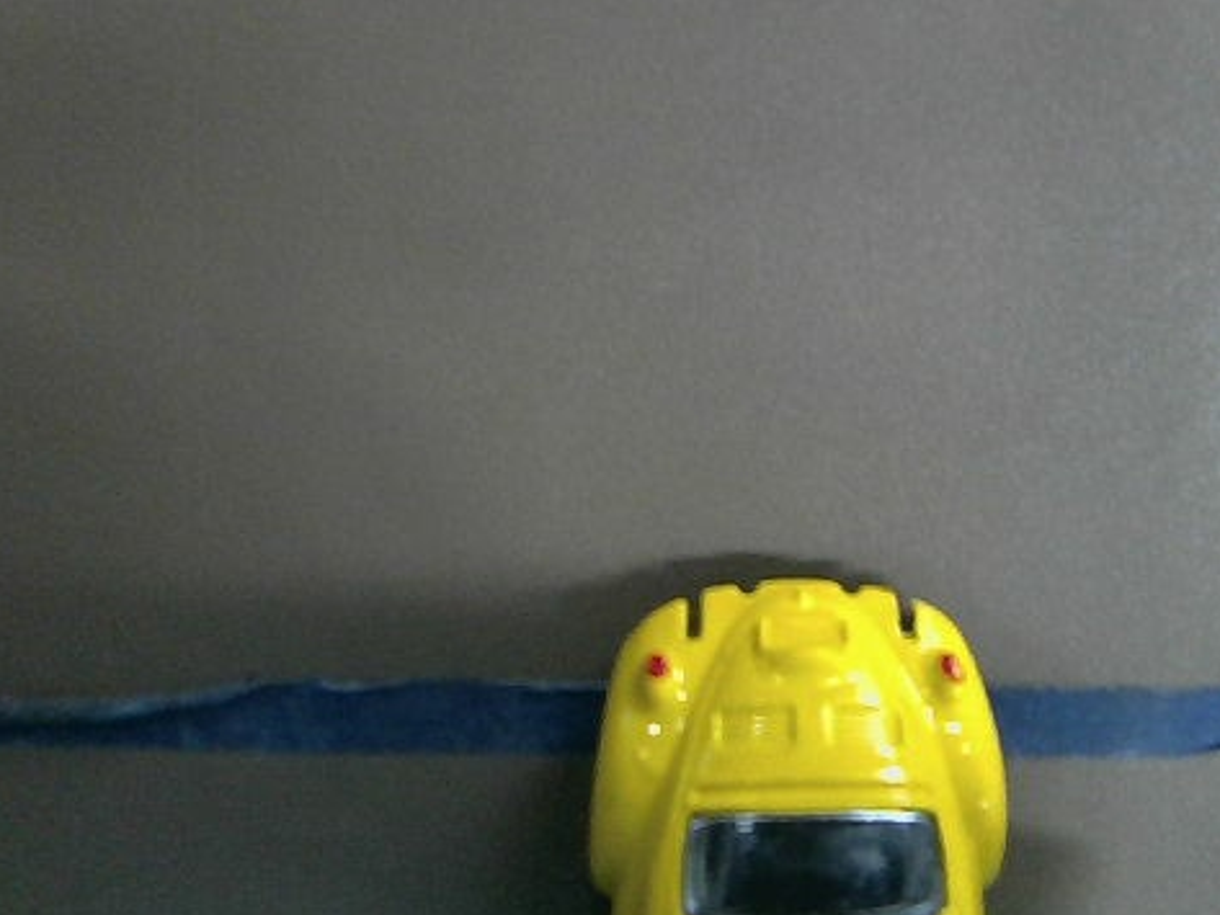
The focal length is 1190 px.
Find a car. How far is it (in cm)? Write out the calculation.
Pixel: (798, 810)
Edges: (597, 771), (1004, 771)
Size in the image = 1004 - 597 = 407 px
Physical size ≈ 4.3 cm
Depth = focal length * physical size / size in the image = 1190 * 4.3 / 407 = 12.6 cm
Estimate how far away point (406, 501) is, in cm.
14.2
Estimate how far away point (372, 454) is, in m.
0.141
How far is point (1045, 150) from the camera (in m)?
0.140
